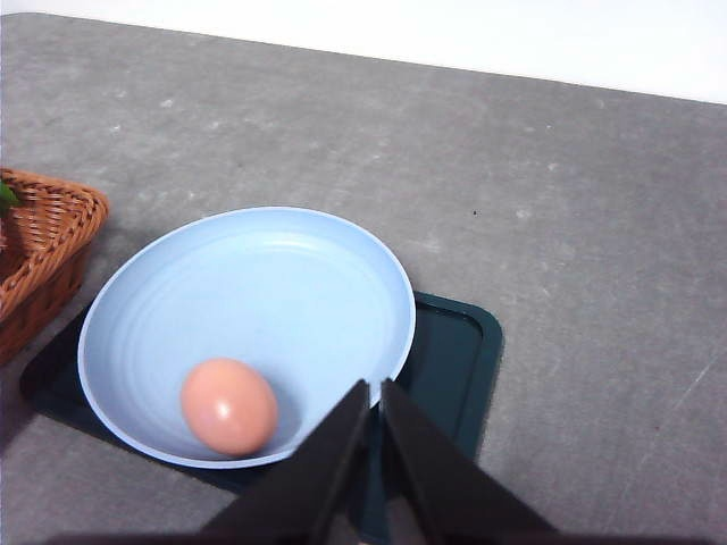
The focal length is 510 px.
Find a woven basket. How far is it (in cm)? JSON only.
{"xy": [46, 227], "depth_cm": 37.4}
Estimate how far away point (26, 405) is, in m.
0.302
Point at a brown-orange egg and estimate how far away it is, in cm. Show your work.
Position in the image: (230, 405)
Opposite edges: (191, 370), (265, 443)
Span in the image = √((265 − 191)² + (443 − 370)²) = 104 px
Actual span ≈ 5.4 cm
Depth = focal length × actual span ÷ span in the image = 510 × 5.4 ÷ 104 = 26.5 cm
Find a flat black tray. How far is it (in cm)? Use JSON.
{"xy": [453, 353], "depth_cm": 32.5}
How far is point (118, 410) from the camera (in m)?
0.277
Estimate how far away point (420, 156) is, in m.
0.502
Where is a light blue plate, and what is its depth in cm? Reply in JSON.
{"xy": [251, 295], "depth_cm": 35.6}
